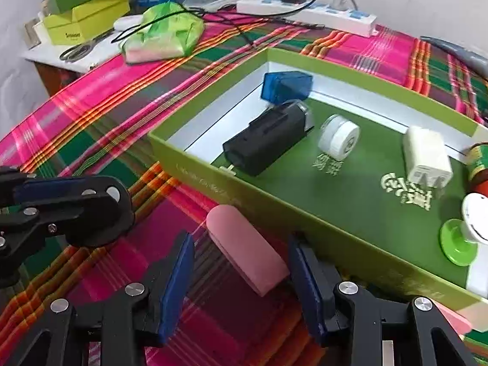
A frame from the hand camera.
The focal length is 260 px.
**If this photo were mirrored left-to-right, would the white cap at (338,137) appear on the left or right of the white plug?**
right

**To wedge a folded napkin into the gap between the white plug and the black adapter, which side of the black adapter should it go against, from the camera's view: left or right?**
right

**Suppose the pink oblong block at (247,253) is to be moved into the white cap at (338,137)'s column of the photo. Is the needed shift toward the right?**
yes

